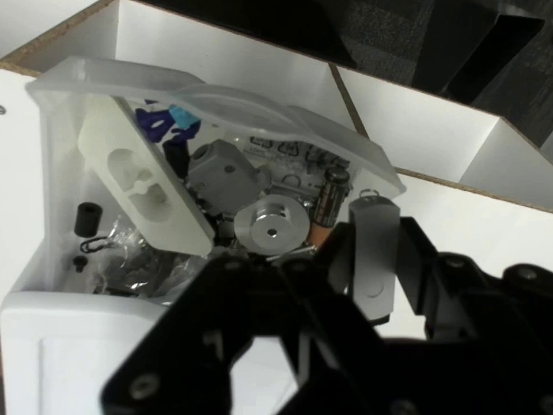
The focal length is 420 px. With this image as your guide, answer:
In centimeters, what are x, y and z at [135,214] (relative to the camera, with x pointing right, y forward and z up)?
(-7.3, 22.2, -0.4)

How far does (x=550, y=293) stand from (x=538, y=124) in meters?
1.337

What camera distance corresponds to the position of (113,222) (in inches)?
9.54

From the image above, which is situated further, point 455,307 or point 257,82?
point 257,82

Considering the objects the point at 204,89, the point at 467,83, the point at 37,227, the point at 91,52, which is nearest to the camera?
the point at 204,89

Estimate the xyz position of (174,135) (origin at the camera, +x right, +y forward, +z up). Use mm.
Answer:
(-50, 213, 36)

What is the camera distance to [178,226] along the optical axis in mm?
221

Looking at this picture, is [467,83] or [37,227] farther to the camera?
[467,83]

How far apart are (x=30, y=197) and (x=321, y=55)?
0.429 m

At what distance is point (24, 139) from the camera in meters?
0.343

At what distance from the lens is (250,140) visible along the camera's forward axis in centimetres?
21.9

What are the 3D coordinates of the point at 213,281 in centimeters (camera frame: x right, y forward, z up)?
(-1.7, 11.5, -2.0)

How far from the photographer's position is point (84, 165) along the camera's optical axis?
228 millimetres

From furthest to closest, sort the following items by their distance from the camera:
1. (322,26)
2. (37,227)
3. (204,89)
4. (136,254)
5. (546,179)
(322,26) → (546,179) → (37,227) → (136,254) → (204,89)

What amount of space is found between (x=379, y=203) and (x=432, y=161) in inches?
23.72

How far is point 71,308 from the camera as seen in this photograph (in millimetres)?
214

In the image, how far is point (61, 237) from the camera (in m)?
0.230

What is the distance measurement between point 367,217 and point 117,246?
0.156 m

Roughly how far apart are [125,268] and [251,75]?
437 millimetres

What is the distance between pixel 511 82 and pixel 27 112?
1189 mm

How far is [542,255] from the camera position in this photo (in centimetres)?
43.3

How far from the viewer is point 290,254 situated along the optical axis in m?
0.255

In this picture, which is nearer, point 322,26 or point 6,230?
point 6,230
